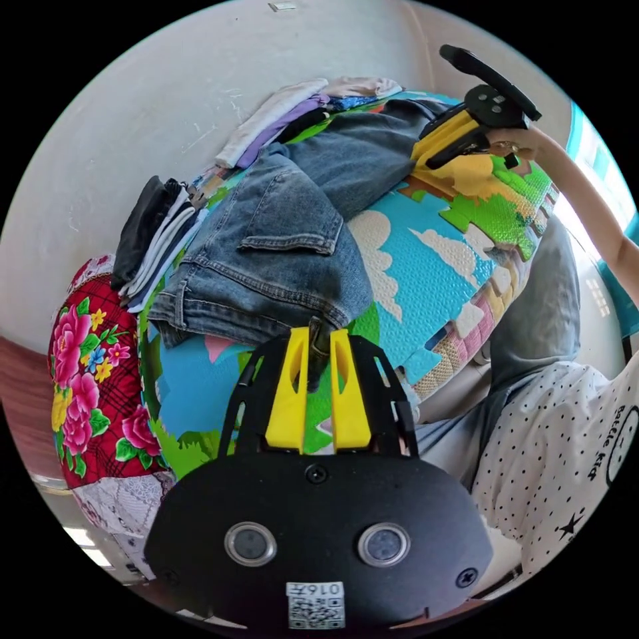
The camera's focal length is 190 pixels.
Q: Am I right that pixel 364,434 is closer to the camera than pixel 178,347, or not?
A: Yes.
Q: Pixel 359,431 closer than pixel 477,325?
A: Yes.
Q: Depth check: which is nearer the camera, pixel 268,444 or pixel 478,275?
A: Pixel 268,444.
